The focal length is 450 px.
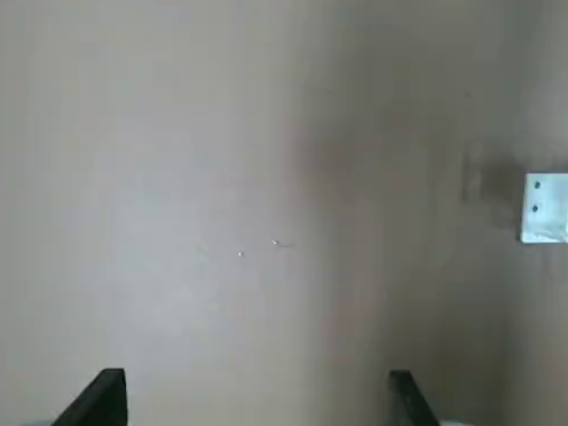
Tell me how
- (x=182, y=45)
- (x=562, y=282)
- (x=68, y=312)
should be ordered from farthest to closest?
(x=562, y=282) > (x=68, y=312) > (x=182, y=45)

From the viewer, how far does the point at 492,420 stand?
27.06 inches

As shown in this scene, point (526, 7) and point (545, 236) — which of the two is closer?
point (526, 7)

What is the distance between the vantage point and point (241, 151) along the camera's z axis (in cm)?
60.3

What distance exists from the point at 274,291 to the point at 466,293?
0.937ft

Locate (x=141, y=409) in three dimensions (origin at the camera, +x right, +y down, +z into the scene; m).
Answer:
(-0.213, 0.293, 0.648)

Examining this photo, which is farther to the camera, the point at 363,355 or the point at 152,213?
the point at 363,355

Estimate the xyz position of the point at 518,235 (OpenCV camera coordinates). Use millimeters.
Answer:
(342, 33, 645)

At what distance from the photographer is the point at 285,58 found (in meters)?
0.589

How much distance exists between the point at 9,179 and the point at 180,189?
0.738ft

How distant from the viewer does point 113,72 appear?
1.897 ft

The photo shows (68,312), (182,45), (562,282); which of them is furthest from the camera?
(562,282)

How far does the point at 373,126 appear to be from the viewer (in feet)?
1.999

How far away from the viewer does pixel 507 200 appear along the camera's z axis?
636 millimetres

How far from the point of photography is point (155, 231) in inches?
24.05

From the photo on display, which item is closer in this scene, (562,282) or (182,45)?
(182,45)

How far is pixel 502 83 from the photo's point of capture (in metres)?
0.611

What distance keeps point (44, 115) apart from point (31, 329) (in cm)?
29.9

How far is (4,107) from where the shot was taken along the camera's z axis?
1.887 feet

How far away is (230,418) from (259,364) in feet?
0.321

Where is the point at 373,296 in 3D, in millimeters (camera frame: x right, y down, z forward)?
(131, 122, 645)

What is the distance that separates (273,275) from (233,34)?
0.326 m

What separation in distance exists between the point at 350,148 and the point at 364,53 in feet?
0.410
